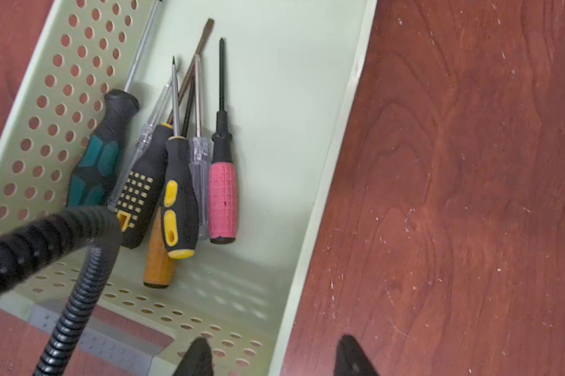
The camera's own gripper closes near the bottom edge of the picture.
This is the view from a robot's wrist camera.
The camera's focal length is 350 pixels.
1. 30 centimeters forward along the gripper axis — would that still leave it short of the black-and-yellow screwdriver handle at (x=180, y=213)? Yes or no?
No.
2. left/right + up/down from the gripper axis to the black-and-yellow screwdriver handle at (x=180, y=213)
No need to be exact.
7 centimeters left; 5 centimeters down.
